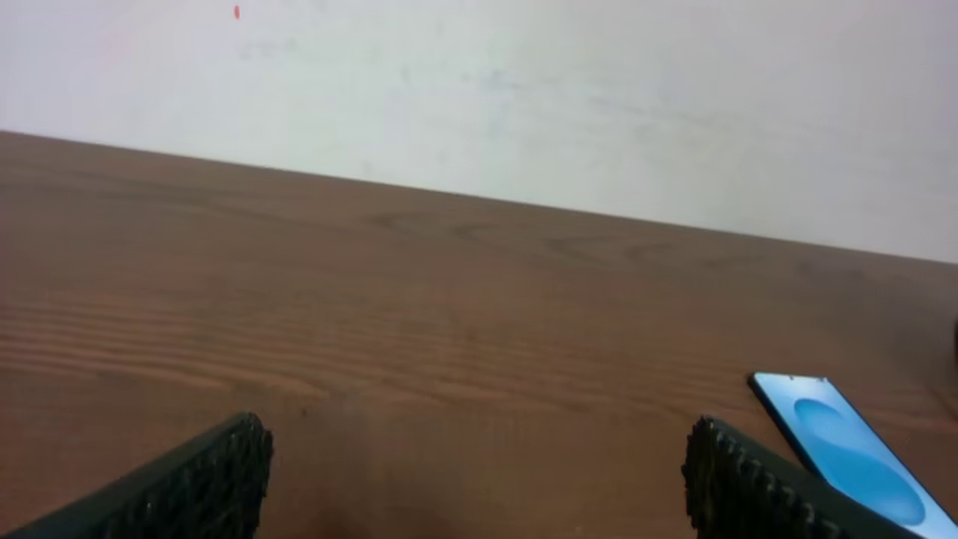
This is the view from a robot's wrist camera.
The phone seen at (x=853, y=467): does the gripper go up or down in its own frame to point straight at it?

Shift down.

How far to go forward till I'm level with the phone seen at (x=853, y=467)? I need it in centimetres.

The phone seen at (x=853, y=467): 16.6 centimetres.

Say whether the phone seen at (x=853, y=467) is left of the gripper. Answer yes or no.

no

